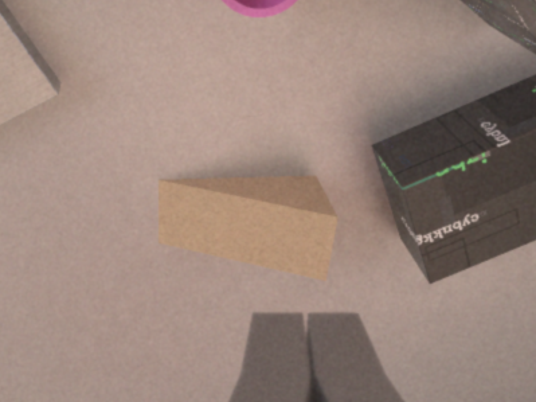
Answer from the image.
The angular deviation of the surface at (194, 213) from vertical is 65 degrees.
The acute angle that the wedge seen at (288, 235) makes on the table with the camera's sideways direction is 6 degrees.
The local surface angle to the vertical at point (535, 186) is 90 degrees.
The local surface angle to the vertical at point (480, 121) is 0 degrees.
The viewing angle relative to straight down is 36 degrees.
